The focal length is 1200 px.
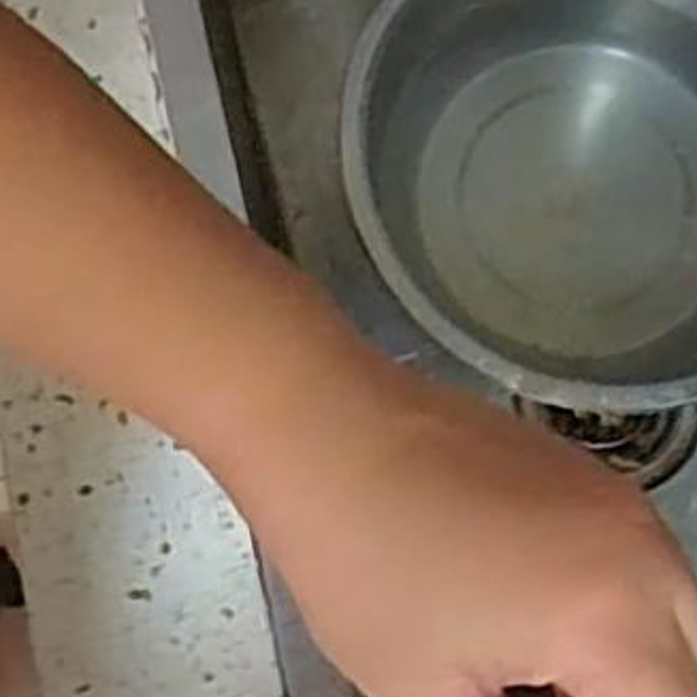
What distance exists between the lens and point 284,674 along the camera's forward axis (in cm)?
48.8

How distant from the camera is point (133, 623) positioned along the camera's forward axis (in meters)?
0.494

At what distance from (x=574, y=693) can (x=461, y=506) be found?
0.043 metres

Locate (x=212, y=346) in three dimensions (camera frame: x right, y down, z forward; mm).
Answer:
(-29, -1, 260)

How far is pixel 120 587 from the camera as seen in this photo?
1.626 feet

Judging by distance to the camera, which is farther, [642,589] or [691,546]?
[691,546]

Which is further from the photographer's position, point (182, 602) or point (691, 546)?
point (691, 546)

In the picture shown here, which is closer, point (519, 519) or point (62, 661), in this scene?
point (519, 519)

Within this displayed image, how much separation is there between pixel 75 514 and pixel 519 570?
0.303 metres

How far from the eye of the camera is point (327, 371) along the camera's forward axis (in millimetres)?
260

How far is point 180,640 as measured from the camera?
49.2 centimetres

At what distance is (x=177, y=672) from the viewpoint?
1.607 ft

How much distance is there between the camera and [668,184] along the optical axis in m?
0.696

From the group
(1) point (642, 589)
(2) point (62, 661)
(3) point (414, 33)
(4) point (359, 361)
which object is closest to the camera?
(1) point (642, 589)

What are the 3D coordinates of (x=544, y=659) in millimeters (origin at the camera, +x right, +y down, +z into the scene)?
(39, 61, 238)

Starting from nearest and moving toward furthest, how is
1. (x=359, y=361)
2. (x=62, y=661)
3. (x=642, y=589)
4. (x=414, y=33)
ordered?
(x=642, y=589)
(x=359, y=361)
(x=62, y=661)
(x=414, y=33)

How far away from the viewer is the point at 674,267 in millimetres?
686

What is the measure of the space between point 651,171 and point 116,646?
407 millimetres

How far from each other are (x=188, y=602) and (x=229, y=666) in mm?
30

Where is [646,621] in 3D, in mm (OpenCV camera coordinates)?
(59, 54, 238)

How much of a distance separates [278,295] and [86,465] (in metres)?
0.260

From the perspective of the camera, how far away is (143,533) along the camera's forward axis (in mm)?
499

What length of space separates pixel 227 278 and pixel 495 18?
471mm
